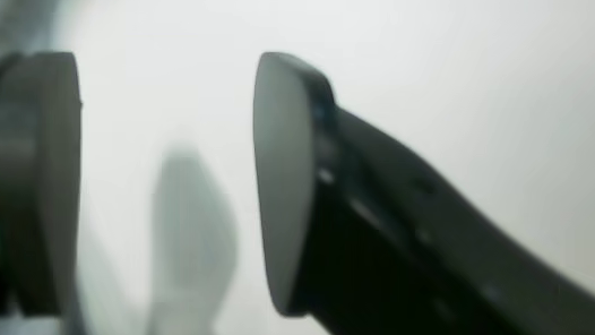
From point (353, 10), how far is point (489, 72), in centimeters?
Looks like 3.7 cm.
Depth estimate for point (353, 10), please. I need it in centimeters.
Looks like 16.7 cm.
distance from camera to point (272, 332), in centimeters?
17.5 cm from the camera.
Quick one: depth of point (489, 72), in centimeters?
16.2 cm, roughly.
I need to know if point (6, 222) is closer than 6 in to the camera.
yep
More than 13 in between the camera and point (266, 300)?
nope
